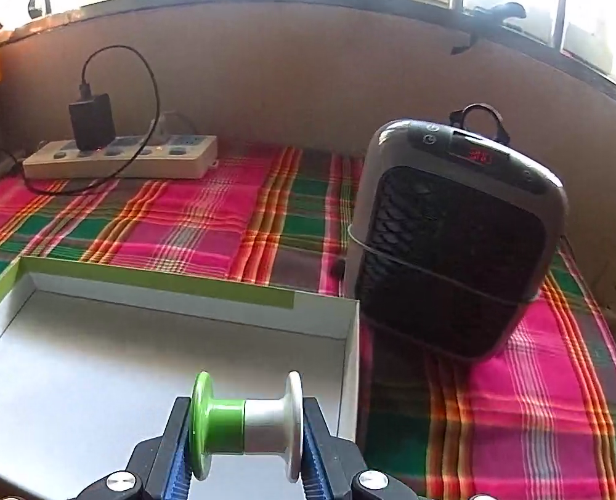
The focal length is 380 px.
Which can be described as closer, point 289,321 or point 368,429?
point 368,429

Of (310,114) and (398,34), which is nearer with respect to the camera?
(398,34)

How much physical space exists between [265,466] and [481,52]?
18.70 inches

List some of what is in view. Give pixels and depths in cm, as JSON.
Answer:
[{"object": "green-white spool", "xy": [248, 424], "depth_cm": 9.3}]

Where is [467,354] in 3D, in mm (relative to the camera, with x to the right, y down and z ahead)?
(99, 59, 212)

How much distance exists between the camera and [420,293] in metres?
0.207

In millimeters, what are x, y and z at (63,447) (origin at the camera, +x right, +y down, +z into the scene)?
(-127, 102, 149)

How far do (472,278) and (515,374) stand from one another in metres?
0.100

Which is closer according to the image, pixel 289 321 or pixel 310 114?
pixel 289 321

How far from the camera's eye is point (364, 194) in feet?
0.680

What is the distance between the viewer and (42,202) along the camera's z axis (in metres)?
0.352

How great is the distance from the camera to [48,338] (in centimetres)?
20.4

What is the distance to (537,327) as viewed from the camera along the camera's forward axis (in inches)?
10.67

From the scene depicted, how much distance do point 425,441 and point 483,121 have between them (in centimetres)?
39.9

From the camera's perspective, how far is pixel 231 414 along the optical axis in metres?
0.094

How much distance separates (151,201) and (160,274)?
0.160 metres

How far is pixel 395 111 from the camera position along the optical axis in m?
0.446

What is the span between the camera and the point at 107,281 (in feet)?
0.733
